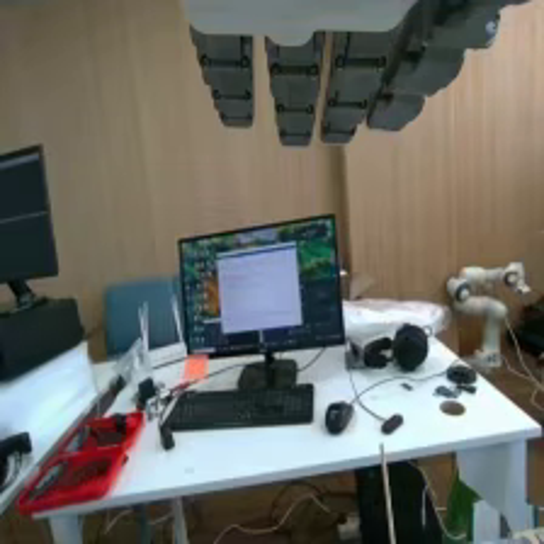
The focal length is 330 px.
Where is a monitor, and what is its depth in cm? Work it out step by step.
Pixel: (268, 290)
Edge pixels: (182, 296), (337, 285)
Size in the image = sqrt((337 - 182)^2 + (296 - 285)^2) = 155 px
Real size: about 53.6 cm
Depth = focal length * real size / size in the image = 330 * 53.6 / 155 = 114.1 cm
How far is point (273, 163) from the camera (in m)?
2.728
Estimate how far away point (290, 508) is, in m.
1.727
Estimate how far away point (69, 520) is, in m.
0.790
